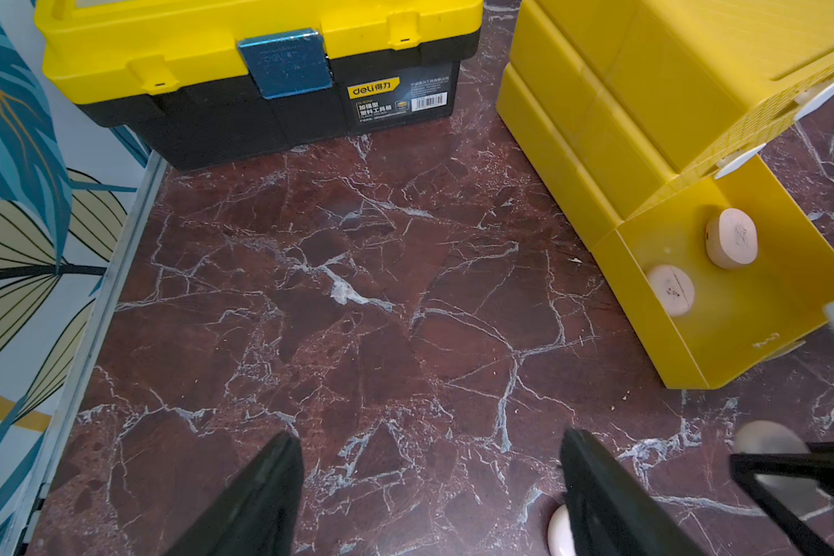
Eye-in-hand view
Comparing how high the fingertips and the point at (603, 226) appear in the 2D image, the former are lower.
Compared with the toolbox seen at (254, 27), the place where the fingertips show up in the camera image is lower.
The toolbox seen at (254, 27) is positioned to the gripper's left.
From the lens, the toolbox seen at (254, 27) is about 30 cm away.
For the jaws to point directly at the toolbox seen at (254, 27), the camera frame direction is up.
